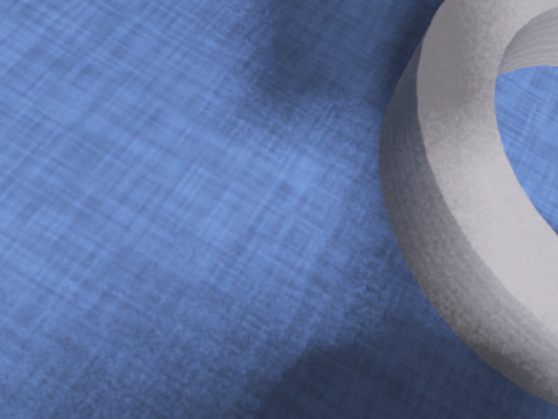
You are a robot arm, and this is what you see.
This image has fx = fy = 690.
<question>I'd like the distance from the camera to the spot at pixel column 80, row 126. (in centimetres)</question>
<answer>About 14.3 cm.</answer>
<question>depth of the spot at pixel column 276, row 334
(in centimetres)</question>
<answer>About 13.1 cm.</answer>
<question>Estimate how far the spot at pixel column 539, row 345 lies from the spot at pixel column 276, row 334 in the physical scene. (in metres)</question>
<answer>About 0.048 m.</answer>
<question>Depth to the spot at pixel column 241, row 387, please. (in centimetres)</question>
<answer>About 12.5 cm.</answer>
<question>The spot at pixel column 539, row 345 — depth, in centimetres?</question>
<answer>About 12.0 cm.</answer>
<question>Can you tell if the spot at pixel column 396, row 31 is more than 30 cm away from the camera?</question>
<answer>No.</answer>
